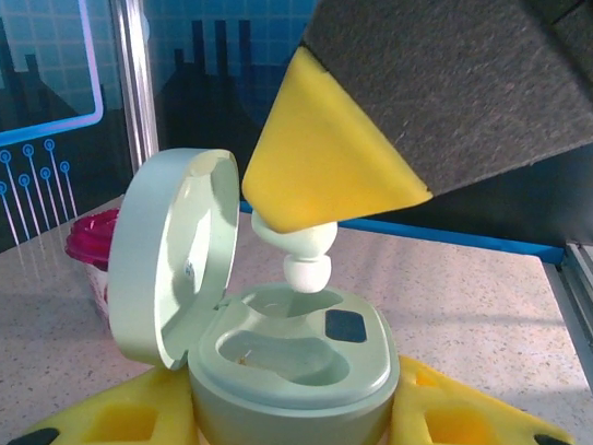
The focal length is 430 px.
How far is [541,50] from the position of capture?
0.211ft

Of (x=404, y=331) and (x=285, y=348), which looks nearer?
(x=285, y=348)

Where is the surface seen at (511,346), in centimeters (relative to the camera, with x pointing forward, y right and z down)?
(41.8, 21.2, 12.2)

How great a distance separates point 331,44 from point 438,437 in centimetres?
6.5

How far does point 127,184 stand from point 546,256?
0.724m

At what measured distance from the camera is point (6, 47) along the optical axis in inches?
21.66

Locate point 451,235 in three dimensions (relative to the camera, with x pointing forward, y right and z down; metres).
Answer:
(0.683, 0.247, 0.021)

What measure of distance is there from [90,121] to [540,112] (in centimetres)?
75.2

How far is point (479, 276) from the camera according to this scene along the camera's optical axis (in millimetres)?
543

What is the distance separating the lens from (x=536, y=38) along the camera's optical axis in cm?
6.4

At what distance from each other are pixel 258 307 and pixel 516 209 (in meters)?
0.645

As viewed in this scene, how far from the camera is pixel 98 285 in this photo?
0.388 m

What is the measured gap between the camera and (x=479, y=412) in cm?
6.6

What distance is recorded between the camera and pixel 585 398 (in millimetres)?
356

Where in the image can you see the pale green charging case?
(298,397)

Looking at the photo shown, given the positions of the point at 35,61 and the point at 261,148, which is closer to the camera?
the point at 261,148

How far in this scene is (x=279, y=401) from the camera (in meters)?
0.063

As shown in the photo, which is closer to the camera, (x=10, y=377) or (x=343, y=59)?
(x=343, y=59)
